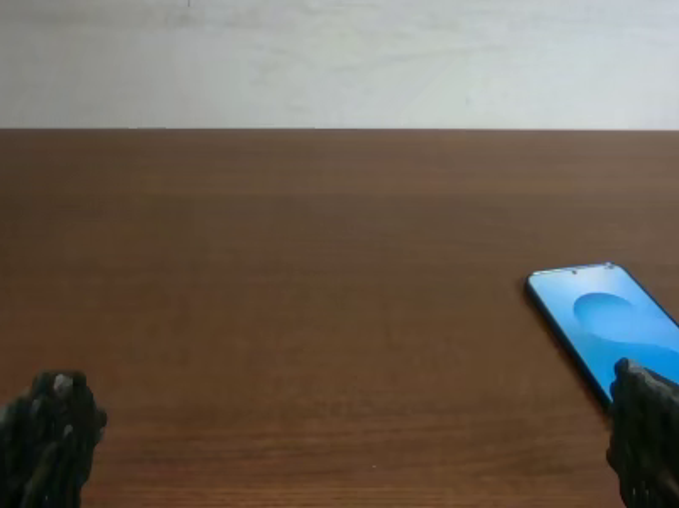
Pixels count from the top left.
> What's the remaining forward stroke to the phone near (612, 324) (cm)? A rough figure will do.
20
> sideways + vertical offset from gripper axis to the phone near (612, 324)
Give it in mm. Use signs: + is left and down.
-158, 145
